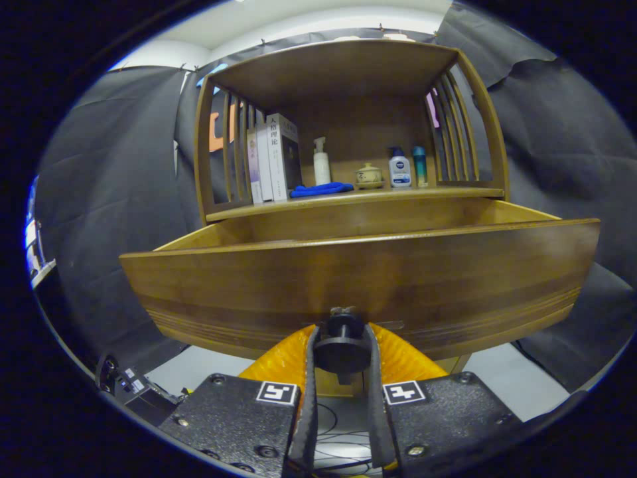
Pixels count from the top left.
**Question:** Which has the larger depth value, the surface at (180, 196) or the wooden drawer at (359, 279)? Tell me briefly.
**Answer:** Probably the surface at (180, 196).

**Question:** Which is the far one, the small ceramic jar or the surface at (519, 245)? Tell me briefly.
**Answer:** The small ceramic jar, it's more distant.

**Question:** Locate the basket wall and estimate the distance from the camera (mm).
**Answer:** This photo doesn't show any basket wall.

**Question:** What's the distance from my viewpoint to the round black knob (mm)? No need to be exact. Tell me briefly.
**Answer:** The round black knob sits about 110 mm away.

